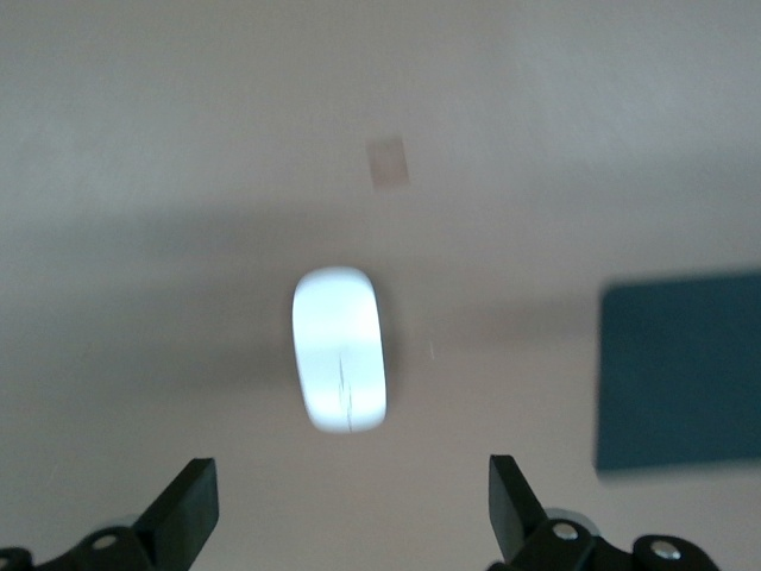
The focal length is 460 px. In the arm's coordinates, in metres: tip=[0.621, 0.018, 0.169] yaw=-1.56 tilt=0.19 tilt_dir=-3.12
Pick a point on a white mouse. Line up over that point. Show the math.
White mouse: pixel (337, 326)
Going straight down, the gripper lands at: (367, 317)
Gap right in the picture ≈ -0.021 m
Gap up in the picture ≈ -0.007 m
Picture right, in the arm's axes = (cos(yaw), sin(yaw)) = (cos(-1.56), sin(-1.56)) = (0.011, -1.000)
Picture up, in the arm's axes = (-sin(yaw), cos(yaw)) = (1.000, 0.011)
Move = gap right × picture right + gap up × picture up = -0.021 × (0.011, -1.000) + (-0.007) × (1.000, 0.011) = (-0.007, 0.021) m
Goal = tip + move = (0.621, 0.018) + (-0.007, 0.021) = (0.614, 0.039) m
Length of the move = √((-0.007)² + 0.021²) = 0.022 m
Lined up to begin with (within 0.02 m)? 0.022 ≥ 0.02, so no
